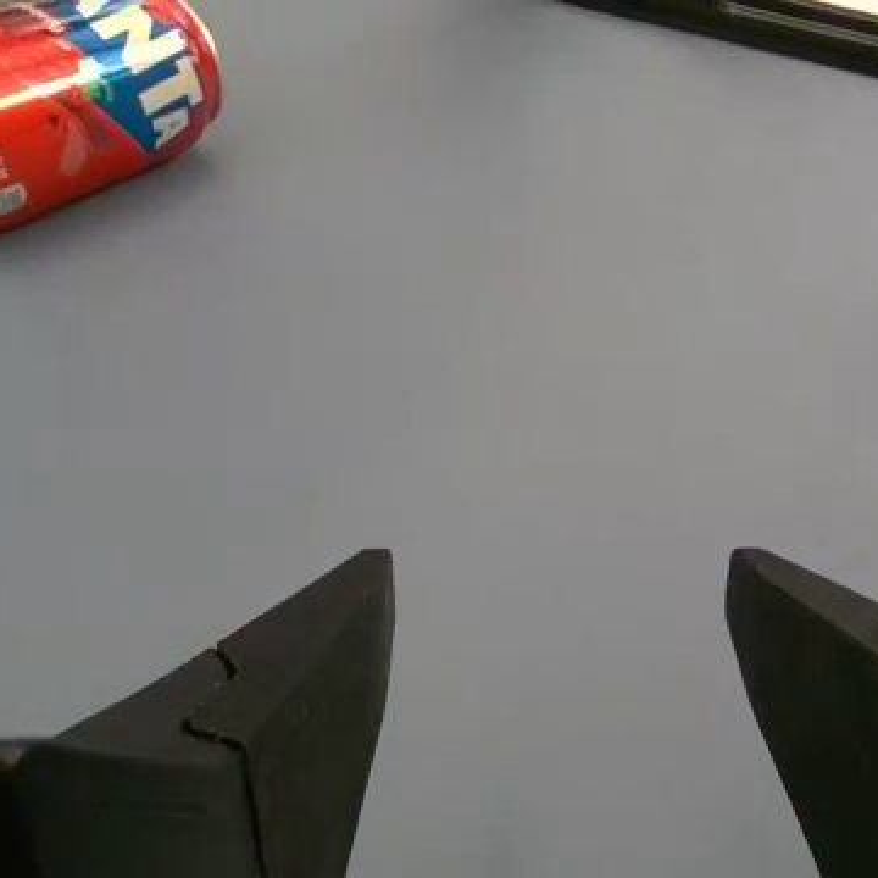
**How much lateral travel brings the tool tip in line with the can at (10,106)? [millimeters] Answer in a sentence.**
The off-center distance of the can at (10,106) from the gripper centerline is 176 mm left.

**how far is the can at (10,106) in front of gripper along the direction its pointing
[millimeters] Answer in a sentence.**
Only counting the approach direction, the can at (10,106) is forward of the fingertip plane by 197 mm.

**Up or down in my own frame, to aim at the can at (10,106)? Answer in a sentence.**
In the camera picture, the jaws need to travel toward the can at (10,106) by going up.

